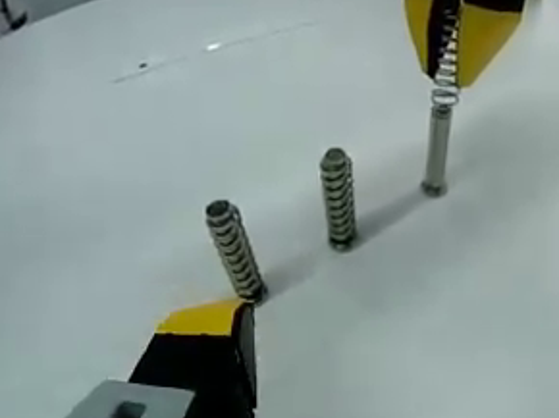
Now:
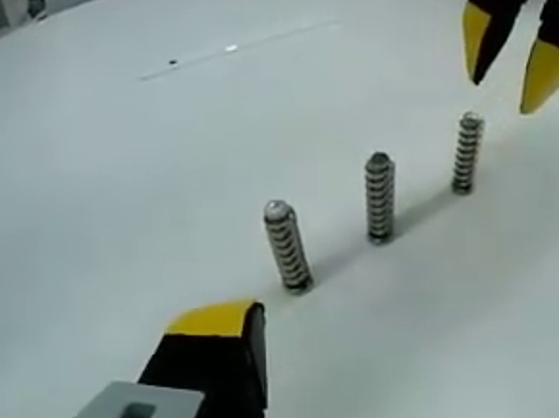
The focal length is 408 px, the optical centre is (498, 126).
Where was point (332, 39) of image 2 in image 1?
[305, 40]
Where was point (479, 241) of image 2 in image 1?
[449, 245]
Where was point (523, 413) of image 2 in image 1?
out of view
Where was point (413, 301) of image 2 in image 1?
[376, 311]
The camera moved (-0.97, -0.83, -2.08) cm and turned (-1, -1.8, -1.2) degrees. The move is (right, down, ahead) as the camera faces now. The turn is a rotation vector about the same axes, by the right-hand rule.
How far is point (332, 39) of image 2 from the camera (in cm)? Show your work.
In image 1: (305, 40)
Lens distortion: too large to triangulate
Depth ~ 48.0 cm
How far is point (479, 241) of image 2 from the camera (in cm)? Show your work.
In image 1: (449, 245)
Lens distortion: small
Without the rotation = (449, 245) rotated by (1, 1.8, 1.2) degrees = (460, 236)
Parallax in x = 460 - 479 = -19 px
Pixels from centre = 460 - 498 = -38 px
Depth = (focal length * move right - pixels from centre * move ahead) / parallax = (408 * (-0.97) - (-38) * (-2.08)) / (-19) = (-395.76 - 79.04) / (-19) = -474.8 / (-19) = 25.0 cm
